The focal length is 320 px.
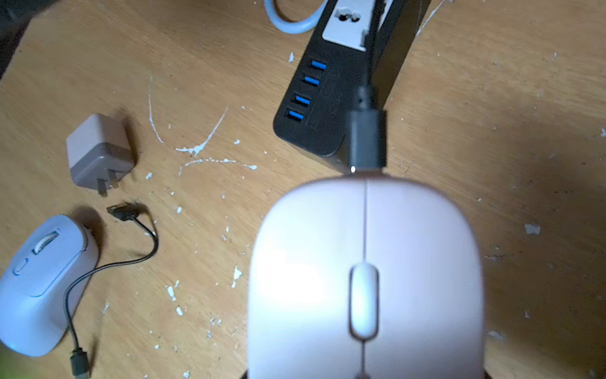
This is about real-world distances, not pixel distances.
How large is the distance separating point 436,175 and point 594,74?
0.092m

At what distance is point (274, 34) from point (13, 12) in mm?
153

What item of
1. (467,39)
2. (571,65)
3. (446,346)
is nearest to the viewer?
(446,346)

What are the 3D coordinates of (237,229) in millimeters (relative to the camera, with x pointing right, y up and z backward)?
(-44, -26, -234)

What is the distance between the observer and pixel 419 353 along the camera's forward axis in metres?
0.063

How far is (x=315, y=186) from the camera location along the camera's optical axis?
0.074 m

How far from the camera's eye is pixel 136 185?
0.957 ft

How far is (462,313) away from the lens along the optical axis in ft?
0.204

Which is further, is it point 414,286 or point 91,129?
point 91,129

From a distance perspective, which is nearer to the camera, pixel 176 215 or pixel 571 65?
pixel 571 65

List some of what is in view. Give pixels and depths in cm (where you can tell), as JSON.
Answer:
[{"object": "pale pink wireless mouse", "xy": [364, 310], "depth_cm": 6.6}, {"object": "black cable plug", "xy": [367, 137]}]

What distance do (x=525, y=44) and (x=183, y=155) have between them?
0.816 feet

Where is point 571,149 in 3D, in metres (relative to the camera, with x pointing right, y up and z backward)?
(0.137, 0.019, -0.144)

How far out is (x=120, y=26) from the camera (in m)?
0.347

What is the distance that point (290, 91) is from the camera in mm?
197

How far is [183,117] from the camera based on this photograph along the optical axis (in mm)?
281

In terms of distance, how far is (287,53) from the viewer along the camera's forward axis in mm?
243

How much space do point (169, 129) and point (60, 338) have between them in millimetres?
183
